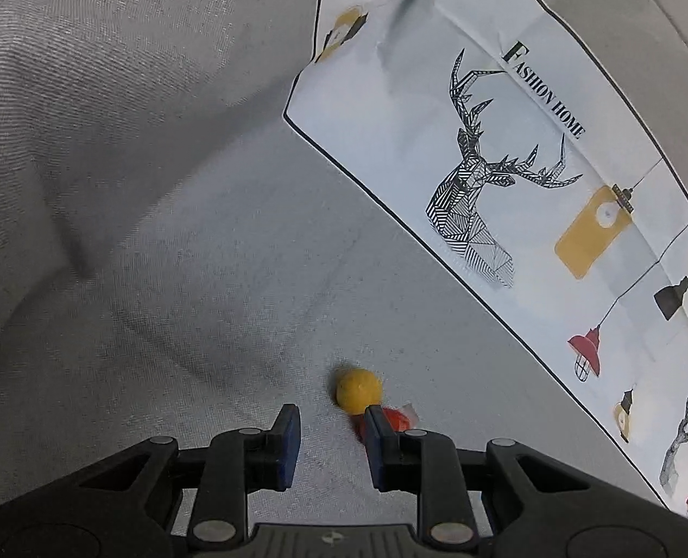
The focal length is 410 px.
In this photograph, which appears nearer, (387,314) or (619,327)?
(387,314)

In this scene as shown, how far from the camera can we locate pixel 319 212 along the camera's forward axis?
29.4 cm

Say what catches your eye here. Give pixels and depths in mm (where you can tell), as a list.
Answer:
- red fruit [396,419]
- small yellow fruit [358,391]: 228 mm
- grey cloth [184,279]: 219 mm

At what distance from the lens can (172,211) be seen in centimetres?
22.8

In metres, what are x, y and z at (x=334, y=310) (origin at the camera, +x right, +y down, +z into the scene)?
(-0.006, 0.021, 0.266)

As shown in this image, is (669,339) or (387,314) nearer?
(387,314)

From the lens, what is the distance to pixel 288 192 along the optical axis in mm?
285

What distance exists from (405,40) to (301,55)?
0.610 feet

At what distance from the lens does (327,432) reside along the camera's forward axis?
0.226 m

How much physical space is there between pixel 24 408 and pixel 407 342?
249 millimetres

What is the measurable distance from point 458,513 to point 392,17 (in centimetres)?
42.0

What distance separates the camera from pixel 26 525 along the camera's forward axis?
0.044 metres

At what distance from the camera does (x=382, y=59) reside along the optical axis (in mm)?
376

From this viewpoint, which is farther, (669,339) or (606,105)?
(669,339)

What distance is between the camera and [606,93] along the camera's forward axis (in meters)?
0.343

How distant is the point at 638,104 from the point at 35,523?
21.46 inches

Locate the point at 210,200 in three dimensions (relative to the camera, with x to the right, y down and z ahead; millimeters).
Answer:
(-85, -52, 247)

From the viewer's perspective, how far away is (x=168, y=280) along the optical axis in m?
0.213
